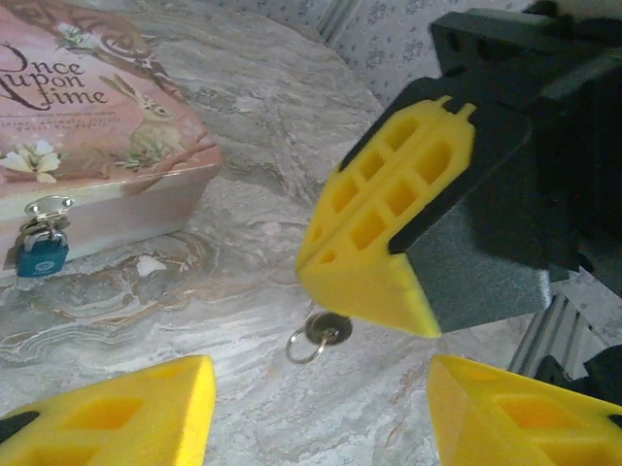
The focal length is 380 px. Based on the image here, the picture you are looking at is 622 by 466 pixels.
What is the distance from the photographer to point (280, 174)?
45.9 centimetres

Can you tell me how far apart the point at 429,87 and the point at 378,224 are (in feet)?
0.14

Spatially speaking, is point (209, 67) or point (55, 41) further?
point (209, 67)

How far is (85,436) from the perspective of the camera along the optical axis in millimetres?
59

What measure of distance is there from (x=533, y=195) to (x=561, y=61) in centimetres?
2.9

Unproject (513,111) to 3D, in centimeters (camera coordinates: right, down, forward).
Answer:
(4.2, -2.6, 8.0)

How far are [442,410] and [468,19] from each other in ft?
0.37

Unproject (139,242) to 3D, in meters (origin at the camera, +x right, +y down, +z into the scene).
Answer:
(-0.143, 0.007, 0.308)

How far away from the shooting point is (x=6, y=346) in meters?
0.22

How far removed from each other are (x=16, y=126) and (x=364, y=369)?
0.32m

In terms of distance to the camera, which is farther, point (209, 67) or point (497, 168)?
point (209, 67)

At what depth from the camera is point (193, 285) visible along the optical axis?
31.2cm

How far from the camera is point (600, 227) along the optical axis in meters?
0.10

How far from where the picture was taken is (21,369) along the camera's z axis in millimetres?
221

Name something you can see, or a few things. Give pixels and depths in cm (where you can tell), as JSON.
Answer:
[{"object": "small ring", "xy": [302, 346]}, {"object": "pink tin box", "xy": [98, 127], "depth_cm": 24.4}, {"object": "blue padlock", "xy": [42, 254], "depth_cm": 22.5}, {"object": "key", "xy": [328, 331], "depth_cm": 13.0}]

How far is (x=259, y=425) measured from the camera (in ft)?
0.90

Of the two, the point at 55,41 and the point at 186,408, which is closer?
the point at 186,408

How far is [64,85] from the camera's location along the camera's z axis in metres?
0.25
